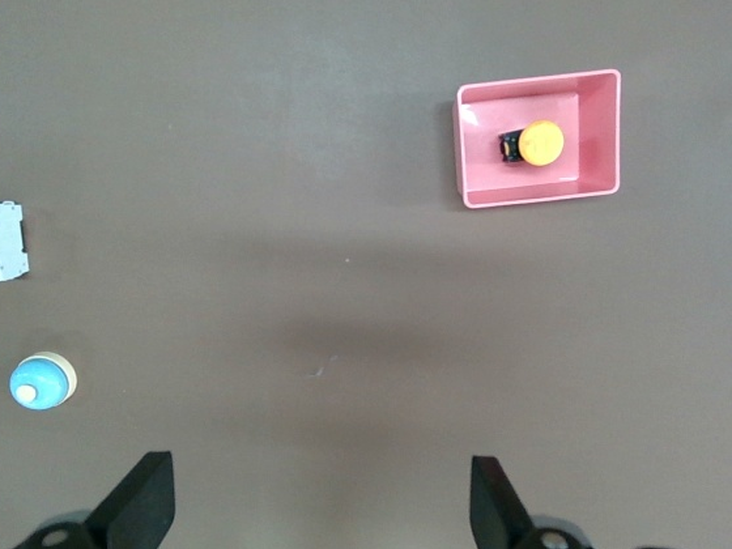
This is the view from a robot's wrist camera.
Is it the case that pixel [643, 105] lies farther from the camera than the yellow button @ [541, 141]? yes
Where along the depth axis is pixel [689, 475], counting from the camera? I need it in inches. 24.2
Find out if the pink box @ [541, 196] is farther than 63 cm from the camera no
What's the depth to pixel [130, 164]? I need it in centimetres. 52.8
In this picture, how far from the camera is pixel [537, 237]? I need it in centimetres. 55.0
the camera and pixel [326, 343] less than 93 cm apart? yes
